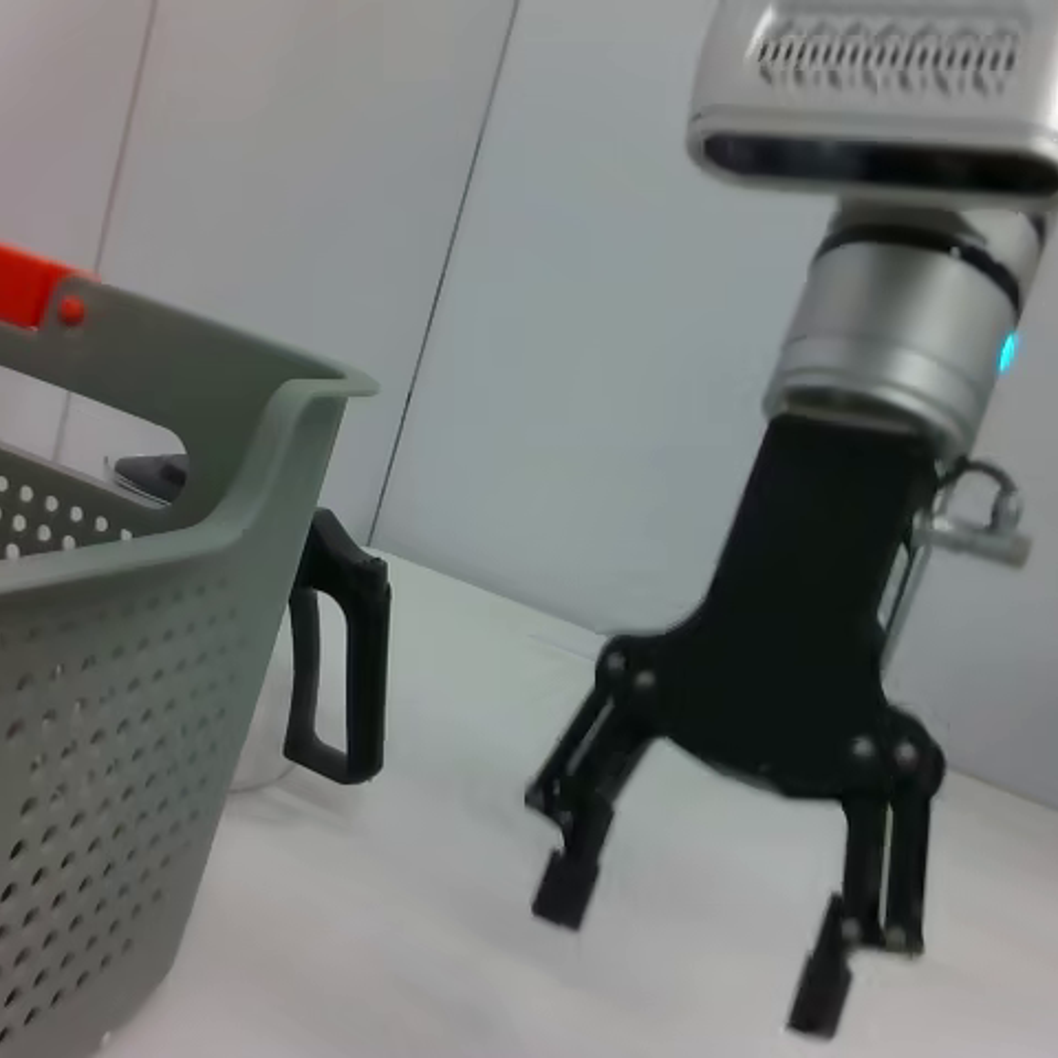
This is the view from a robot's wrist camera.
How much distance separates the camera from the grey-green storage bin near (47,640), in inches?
10.6 in
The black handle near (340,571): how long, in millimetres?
101 mm
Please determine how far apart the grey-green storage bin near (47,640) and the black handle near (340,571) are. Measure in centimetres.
24.4 cm
